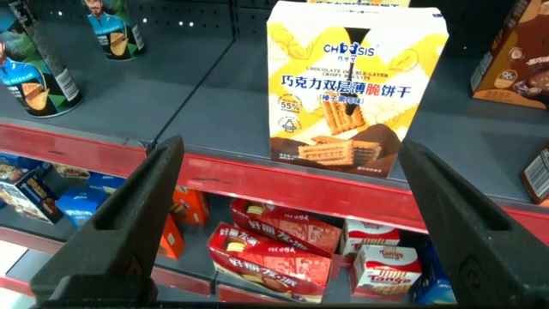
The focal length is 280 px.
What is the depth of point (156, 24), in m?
0.506
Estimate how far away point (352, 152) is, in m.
0.243
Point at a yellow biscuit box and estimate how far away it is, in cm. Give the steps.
Location: (352, 87)
Edge pixels: (268, 86), (423, 93)
Size in the image = sqrt((423 - 268)^2 + (93 - 86)^2) = 155 px
Physical size ≈ 11.0 cm
Depth = focal length * physical size / size in the image = 280 * 11.0 / 155 = 19.9 cm
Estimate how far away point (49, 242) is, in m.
0.678
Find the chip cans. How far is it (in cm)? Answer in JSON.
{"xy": [39, 69], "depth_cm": 31.1}
